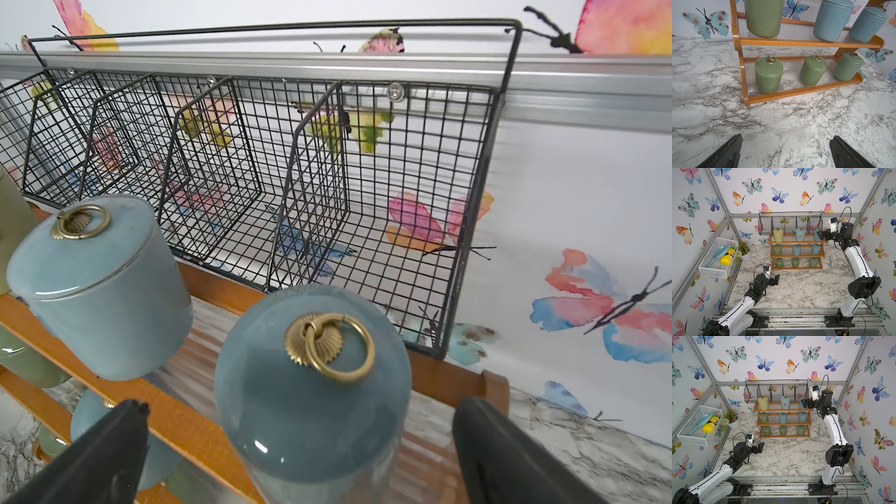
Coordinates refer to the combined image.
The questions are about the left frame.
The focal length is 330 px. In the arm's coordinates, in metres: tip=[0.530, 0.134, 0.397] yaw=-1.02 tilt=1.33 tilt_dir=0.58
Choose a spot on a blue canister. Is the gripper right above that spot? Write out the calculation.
Blue canister: pixel (329, 387)
Where the gripper would land: (314, 445)
Error right in the picture ~ 0.006 m
Error up in the picture ~ 0.014 m
Picture right, in the arm's axes = (cos(yaw), sin(yaw)) = (cos(-1.02), sin(-1.02)) = (0.523, -0.852)
Picture up, in the arm's axes = (-sin(yaw), cos(yaw)) = (0.852, 0.523)
Move = error right * picture right + error up * picture up = 0.006 * (0.523, -0.852) + 0.014 * (0.852, 0.523) = (0.015, 0.002) m
Target = tip + move = (0.530, 0.134) + (0.015, 0.002) = (0.545, 0.136) m
Length of the move = sqrt(0.015**2 + 0.002**2) = 0.015 m
Lined up (within 0.02 m)? 0.015 < 0.02, so yes
